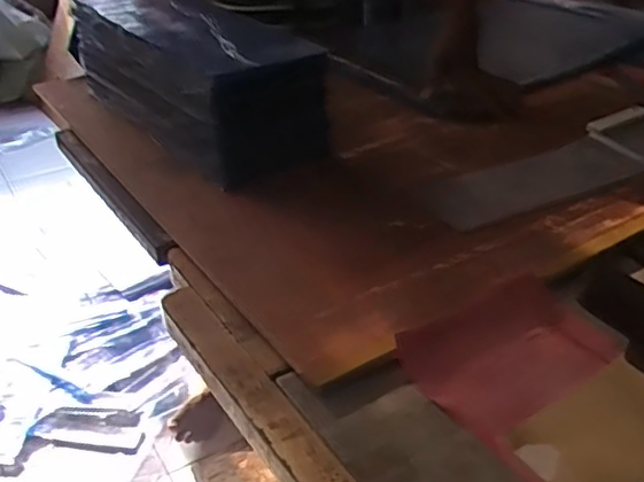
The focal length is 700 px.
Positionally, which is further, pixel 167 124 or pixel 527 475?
pixel 167 124

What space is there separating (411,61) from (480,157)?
0.471m

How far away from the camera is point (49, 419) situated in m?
1.672

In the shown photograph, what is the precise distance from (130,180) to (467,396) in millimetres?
542

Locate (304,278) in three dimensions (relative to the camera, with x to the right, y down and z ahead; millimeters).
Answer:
(-16, 36, 669)

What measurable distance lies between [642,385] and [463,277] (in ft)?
0.618

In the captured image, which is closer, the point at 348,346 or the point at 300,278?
the point at 348,346

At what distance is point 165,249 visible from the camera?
73.0 centimetres

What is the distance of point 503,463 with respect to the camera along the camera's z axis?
1.650 feet

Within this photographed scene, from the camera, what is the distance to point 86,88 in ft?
3.548

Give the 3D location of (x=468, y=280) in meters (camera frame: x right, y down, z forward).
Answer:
(0.142, 0.038, 0.667)

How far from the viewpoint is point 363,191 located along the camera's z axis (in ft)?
2.688

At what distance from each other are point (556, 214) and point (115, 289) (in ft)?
5.275

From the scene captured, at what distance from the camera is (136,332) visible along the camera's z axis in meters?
1.928

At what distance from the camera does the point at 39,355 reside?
188.3 cm

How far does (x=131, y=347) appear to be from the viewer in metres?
1.880

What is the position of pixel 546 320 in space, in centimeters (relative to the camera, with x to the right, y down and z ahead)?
(20.7, 7.3, 63.0)

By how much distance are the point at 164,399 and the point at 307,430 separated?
1.325 metres

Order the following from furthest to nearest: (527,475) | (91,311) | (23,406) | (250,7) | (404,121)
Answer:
(91,311) > (23,406) > (250,7) > (404,121) > (527,475)

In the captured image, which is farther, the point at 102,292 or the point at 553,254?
the point at 102,292

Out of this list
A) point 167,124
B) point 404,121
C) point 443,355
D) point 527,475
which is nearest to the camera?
point 527,475

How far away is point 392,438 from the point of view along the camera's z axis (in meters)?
0.519

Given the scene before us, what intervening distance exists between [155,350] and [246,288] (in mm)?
1293
